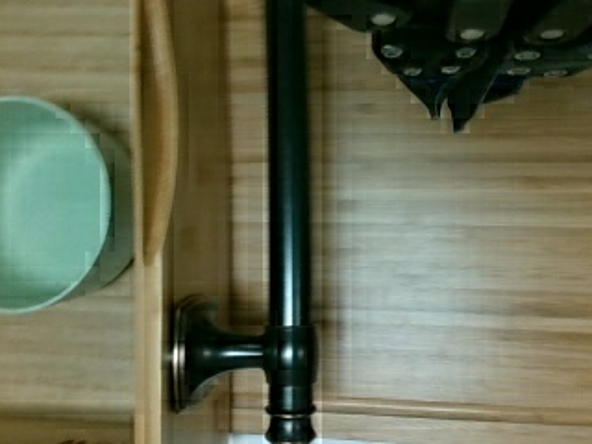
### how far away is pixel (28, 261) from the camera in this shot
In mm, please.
Approx. 352 millimetres.

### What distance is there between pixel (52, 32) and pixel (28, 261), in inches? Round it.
Approx. 6 inches.

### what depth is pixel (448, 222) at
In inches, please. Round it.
Approx. 13 inches.

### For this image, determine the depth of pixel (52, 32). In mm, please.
Approx. 361 millimetres.

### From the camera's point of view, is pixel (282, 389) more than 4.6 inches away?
Yes.

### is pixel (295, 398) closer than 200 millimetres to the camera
No.

